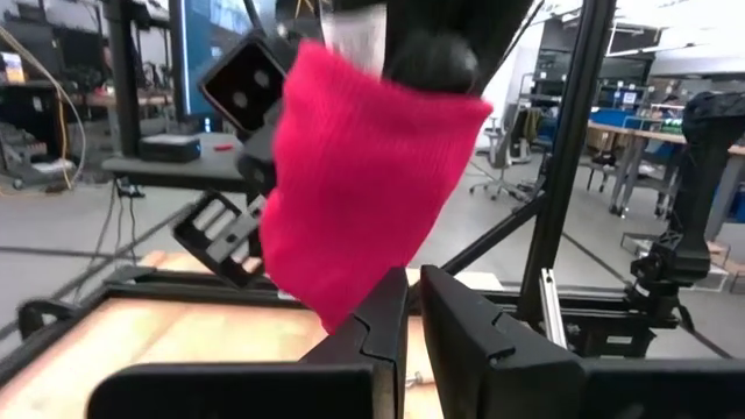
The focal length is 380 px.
The distance separating the white tag located at (353, 28) from the fingertips is 7.3 cm.
